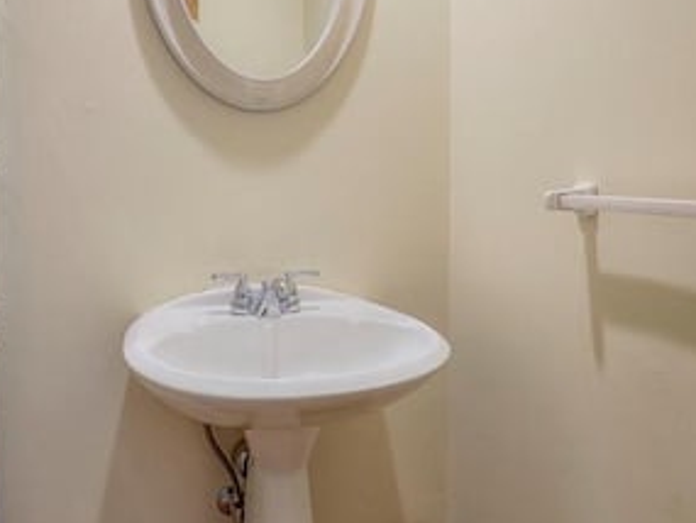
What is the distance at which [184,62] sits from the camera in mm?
1184

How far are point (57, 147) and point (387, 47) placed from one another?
72 centimetres

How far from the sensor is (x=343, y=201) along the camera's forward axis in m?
1.36

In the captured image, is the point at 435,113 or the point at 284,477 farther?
the point at 435,113

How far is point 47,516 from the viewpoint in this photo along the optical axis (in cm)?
121

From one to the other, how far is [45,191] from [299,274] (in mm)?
519

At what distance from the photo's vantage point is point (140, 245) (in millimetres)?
1215

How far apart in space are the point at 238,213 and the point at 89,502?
0.61m

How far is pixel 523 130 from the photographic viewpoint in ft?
4.00

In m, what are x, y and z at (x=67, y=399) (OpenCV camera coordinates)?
(-0.53, 0.25, 1.20)

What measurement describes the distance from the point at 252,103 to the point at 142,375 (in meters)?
0.59

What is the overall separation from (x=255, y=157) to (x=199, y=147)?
0.39ft

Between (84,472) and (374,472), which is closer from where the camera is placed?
(84,472)

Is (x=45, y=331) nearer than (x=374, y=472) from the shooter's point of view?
Yes

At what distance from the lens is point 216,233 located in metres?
1.27

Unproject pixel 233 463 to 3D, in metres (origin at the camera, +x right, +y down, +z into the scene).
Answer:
(-0.24, 0.39, 1.33)

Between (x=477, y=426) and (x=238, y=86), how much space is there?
853 millimetres

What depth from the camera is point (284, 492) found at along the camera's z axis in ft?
3.76

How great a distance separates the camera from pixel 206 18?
3.93 feet

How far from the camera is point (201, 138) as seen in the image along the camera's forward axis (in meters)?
1.24

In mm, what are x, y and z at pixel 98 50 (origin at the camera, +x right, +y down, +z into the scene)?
(-479, -403, 1132)
